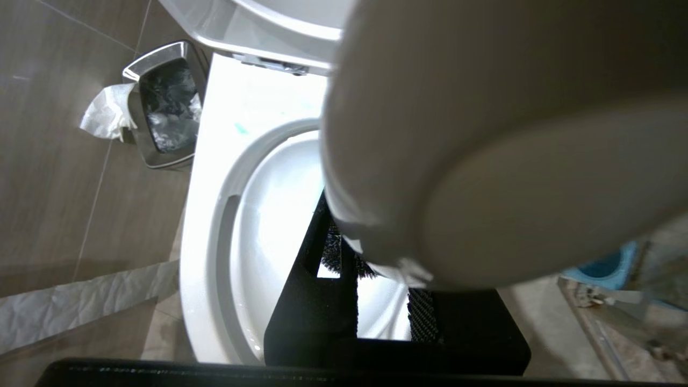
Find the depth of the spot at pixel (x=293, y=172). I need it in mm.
About 580 mm
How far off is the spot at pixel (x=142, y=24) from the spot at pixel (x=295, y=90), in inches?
About 18.1 in
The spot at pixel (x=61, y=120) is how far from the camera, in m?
About 0.596 m
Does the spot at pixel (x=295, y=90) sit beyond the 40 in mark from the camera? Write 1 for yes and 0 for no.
0
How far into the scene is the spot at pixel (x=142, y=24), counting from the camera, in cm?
About 68.8 cm
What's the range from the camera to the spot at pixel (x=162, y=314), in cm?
About 96.5 cm
